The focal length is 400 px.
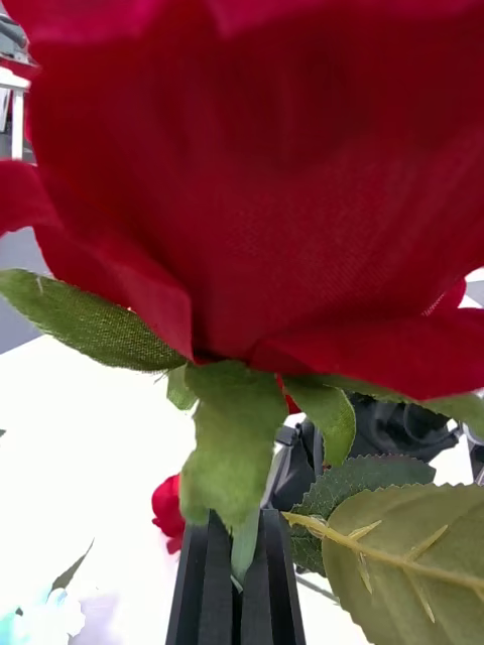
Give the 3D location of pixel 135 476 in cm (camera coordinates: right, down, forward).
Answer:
(-12.7, 18.7, 47.9)

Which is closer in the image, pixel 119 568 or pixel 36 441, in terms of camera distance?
pixel 119 568

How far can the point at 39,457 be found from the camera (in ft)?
1.523

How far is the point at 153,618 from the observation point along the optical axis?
14.04 inches

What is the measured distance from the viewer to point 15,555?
368 mm

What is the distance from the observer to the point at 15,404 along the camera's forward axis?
20.49 inches

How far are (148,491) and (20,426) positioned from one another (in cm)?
18.2

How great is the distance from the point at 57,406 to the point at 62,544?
0.196 meters

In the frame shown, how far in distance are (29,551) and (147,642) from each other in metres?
0.139

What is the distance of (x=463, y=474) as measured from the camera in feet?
2.162

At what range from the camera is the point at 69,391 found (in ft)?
1.861

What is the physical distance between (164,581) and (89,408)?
0.252 metres

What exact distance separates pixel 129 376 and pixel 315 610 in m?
0.402

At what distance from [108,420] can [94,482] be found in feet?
0.327

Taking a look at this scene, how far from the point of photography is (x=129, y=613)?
0.355 metres

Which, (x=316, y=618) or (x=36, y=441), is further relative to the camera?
(x=36, y=441)

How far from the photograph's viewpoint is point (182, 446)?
539mm

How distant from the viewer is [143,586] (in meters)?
0.377

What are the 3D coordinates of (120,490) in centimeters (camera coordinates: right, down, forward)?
(-13.9, 19.5, 45.8)

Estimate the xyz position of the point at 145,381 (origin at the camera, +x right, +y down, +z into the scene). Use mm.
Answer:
(-151, 94, 634)
